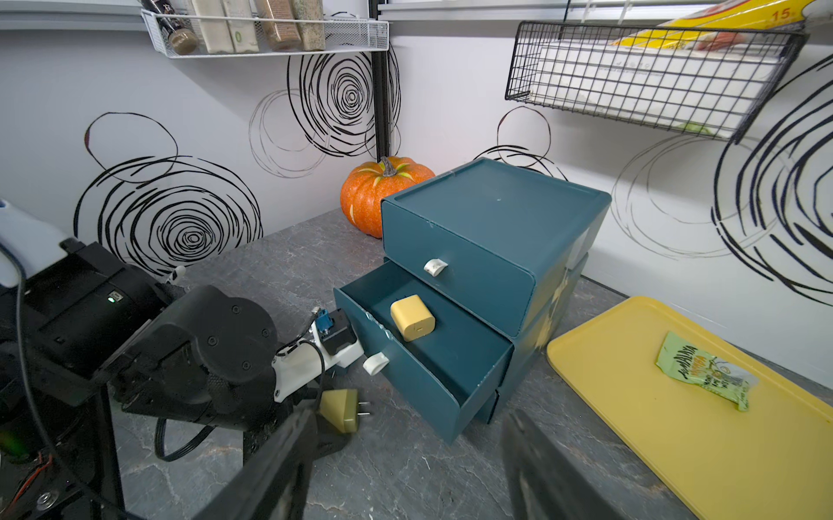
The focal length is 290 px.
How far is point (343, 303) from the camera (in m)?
0.34
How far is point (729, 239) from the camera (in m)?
0.45
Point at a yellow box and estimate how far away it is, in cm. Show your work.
Pixel: (412, 316)
Edge pixels: (396, 325), (427, 309)
Size in pixels = sqrt((427 - 396)^2 + (325 - 309)^2) = 35 px
True size ≈ 4.0 cm
Depth = focal length * true size / size in pixels = 290 * 4.0 / 35 = 33.1 cm
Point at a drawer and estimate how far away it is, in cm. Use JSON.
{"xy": [507, 222], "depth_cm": 29.5}
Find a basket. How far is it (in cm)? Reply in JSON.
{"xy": [681, 80], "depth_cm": 29.9}
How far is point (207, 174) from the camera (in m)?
0.62
